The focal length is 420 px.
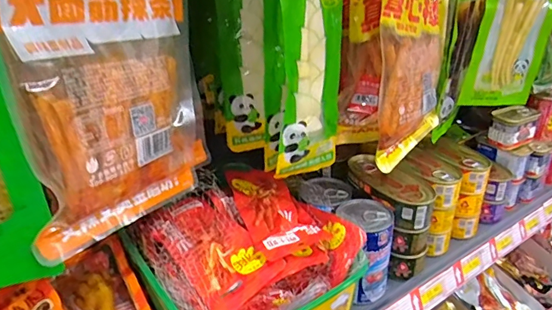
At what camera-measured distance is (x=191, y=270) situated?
44.7 cm

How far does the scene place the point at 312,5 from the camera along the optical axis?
40.6 cm

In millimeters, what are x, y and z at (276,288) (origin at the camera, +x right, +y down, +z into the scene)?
(3, 150, 478)

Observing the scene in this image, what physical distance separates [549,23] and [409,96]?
14.36 inches

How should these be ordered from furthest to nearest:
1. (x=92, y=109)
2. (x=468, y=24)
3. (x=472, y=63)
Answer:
(x=472, y=63) > (x=468, y=24) > (x=92, y=109)

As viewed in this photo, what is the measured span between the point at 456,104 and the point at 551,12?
0.716 ft

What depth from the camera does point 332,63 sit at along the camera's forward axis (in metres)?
0.45

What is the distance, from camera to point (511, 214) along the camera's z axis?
69.0 centimetres

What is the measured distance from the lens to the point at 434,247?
59.0cm

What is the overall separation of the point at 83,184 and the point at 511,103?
25.69 inches

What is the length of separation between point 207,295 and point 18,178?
7.41 inches

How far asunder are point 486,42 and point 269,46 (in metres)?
0.36

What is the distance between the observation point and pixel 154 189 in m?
0.42

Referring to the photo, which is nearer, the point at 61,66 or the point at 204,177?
the point at 61,66

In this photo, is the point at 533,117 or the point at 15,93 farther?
the point at 533,117

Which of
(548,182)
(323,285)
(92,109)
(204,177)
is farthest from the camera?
(548,182)

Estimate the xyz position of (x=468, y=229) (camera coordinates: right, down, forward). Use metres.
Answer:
(0.306, 0.118, 0.627)

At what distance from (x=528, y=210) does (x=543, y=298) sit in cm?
37.8

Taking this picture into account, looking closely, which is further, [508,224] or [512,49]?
[508,224]

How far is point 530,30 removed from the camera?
0.61 meters

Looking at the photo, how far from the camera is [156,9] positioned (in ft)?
1.24

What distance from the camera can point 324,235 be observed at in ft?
1.51

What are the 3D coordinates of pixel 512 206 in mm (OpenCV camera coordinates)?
(430, 95, 705)
